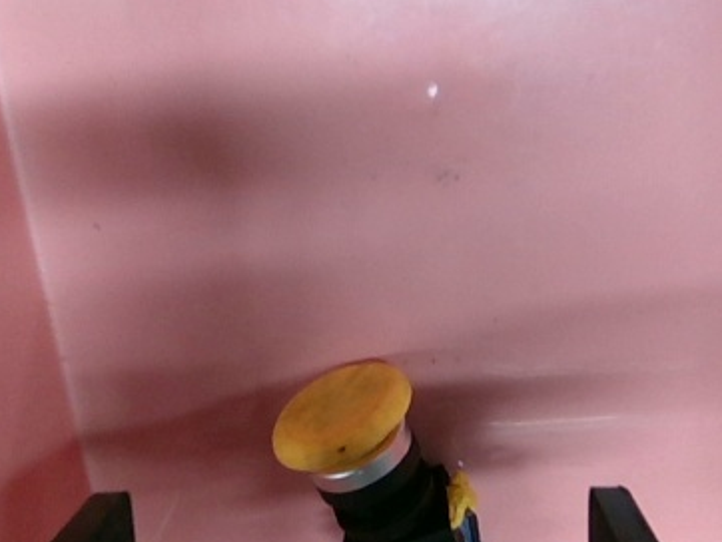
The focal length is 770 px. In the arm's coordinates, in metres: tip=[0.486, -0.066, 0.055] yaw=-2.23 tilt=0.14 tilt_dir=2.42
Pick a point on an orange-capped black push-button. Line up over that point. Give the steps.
Orange-capped black push-button: pixel (369, 513)
Spot straight below the gripper: (369, 434)
Offset right in the picture ~ -0.001 m
Offset up in the picture ~ -0.023 m
Picture right, in the arm's axes = (cos(yaw), sin(yaw)) = (cos(-2.23), sin(-2.23)) = (-0.612, -0.790)
Picture up, in the arm's axes = (-sin(yaw), cos(yaw)) = (0.790, -0.612)
Move = offset right * picture right + offset up * picture up = -0.001 * (-0.612, -0.790) + (-0.023) * (0.790, -0.612) = (-0.018, 0.015) m
Target = tip + move = (0.486, -0.066) + (-0.018, 0.015) = (0.468, -0.051) m
Distance to move = sqrt((-0.018)**2 + 0.015**2) = 0.023 m
Lined up to begin with (within 0.02 m)? 0.023 >= 0.02, so no
